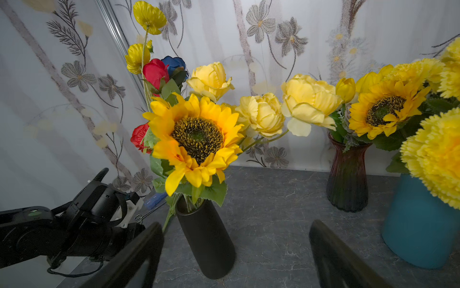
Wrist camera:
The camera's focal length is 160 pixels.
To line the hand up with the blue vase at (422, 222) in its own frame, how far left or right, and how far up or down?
13 inches right, 7 inches down
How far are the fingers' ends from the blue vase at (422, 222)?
16 inches
